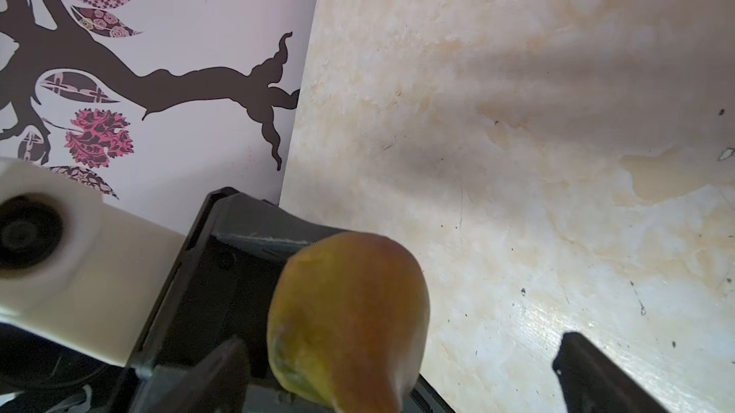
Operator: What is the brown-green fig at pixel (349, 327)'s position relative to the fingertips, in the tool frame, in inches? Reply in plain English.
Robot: It's 0.6 inches left, 0.1 inches up and 0.3 inches forward.
